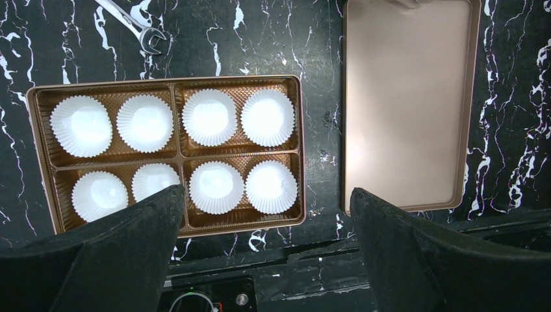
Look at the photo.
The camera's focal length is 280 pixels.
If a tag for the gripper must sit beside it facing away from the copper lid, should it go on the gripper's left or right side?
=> Left
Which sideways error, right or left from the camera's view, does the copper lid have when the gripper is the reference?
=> Right
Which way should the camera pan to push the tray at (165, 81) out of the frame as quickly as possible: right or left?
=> Right
